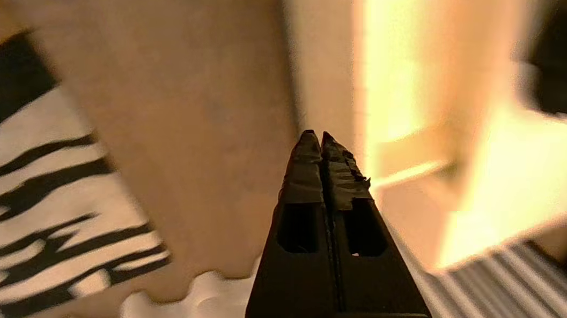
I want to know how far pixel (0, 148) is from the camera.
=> Close to 59.0 centimeters.
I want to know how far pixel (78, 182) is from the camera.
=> Close to 67.1 centimeters.
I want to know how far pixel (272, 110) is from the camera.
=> Close to 73.4 centimeters.
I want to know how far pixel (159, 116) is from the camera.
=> Close to 66.0 centimeters.
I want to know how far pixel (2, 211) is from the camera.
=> Close to 64.7 centimeters.
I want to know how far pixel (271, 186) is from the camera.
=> Close to 84.3 centimeters.
